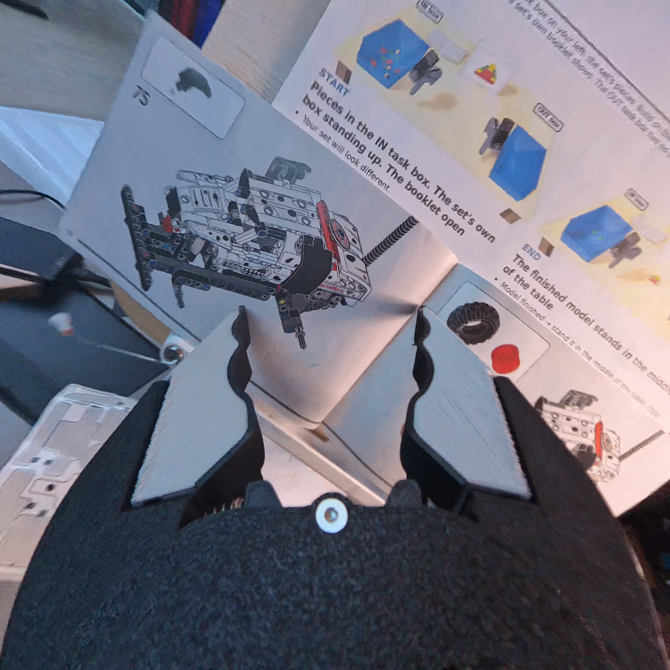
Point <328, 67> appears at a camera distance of 5.3 inches.
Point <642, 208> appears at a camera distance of 5.5 inches.
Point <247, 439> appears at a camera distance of 2.7 inches.
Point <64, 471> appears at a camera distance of 8.6 inches.
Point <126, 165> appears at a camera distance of 5.9 inches.
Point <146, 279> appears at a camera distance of 6.2 inches.
